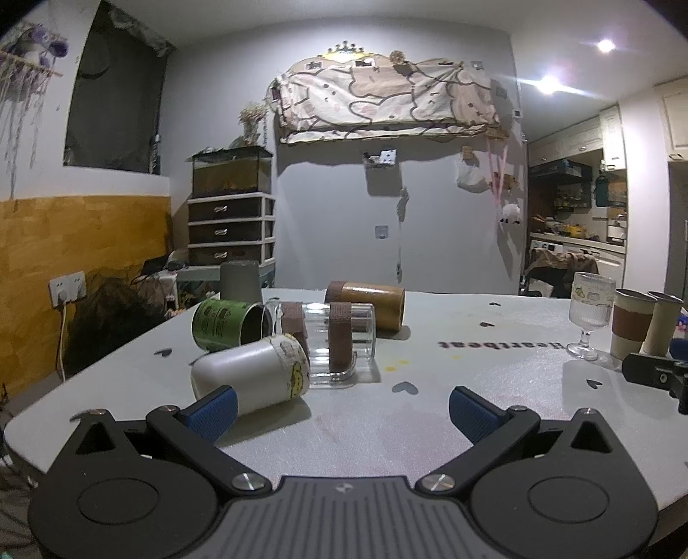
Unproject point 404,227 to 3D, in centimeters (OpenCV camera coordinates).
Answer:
(26.2, -36.7, 132.3)

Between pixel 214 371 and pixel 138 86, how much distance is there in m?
1.630

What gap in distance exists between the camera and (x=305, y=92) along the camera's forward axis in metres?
1.158

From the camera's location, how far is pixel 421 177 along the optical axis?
1.252 m

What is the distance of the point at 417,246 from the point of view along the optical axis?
134.0 cm

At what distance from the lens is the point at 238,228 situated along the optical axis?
116.4 centimetres

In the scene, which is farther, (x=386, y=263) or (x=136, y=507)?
(x=386, y=263)

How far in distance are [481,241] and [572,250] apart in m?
1.668

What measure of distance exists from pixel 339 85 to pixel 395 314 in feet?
3.928

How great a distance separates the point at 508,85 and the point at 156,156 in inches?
68.23

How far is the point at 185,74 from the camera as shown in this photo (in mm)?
1172

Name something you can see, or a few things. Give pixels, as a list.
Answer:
- clear glass mug (327, 340)
- yellow cartoon band (296, 378)

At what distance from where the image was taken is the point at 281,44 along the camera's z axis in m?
1.110

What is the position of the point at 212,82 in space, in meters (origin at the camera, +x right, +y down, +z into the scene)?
(-0.647, -1.143, 1.184)

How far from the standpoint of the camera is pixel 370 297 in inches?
19.39

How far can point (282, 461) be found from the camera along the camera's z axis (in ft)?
0.740

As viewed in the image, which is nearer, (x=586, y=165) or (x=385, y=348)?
(x=385, y=348)

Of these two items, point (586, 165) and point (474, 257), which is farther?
point (586, 165)
